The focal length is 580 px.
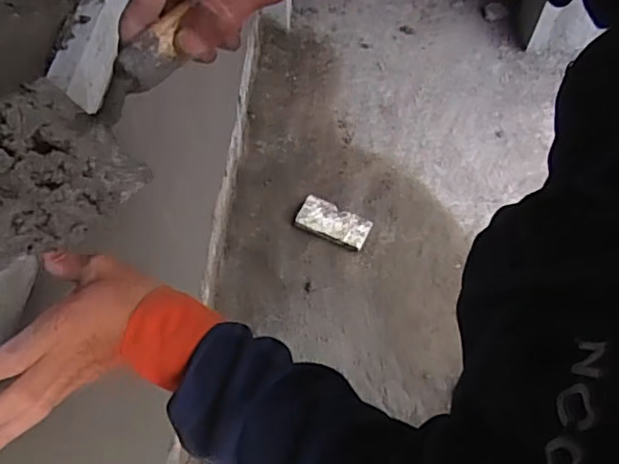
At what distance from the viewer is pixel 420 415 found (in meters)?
1.391

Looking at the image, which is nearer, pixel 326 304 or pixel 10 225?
pixel 10 225

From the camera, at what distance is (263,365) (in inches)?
15.99

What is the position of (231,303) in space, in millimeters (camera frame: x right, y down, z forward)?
(-203, 186, 1508)

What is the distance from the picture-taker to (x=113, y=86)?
0.325 meters

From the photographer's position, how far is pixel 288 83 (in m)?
1.932

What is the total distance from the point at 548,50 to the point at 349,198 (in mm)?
936

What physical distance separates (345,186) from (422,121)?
37.6 centimetres

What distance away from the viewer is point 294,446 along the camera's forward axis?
36.8 cm

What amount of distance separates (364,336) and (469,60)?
1.091 m

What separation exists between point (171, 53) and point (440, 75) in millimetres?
1802

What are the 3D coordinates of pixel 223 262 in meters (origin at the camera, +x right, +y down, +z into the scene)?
(-0.235, 0.083, 1.589)

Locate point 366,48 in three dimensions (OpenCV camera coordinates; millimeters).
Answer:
(202, -650, 2050)

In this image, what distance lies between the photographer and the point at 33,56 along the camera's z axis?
1.795 feet

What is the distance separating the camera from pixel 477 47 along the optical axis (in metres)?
2.056

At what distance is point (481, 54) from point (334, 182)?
2.540ft

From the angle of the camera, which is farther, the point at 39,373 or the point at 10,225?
the point at 39,373

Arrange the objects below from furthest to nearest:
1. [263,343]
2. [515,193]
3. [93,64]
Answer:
[515,193] > [93,64] > [263,343]

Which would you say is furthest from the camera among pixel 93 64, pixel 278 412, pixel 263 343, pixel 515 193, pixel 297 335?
pixel 515 193

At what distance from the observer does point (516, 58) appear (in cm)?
203.0

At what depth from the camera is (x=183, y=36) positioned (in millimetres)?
323

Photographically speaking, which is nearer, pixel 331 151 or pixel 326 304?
pixel 326 304

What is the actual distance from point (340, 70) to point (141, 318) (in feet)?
5.571
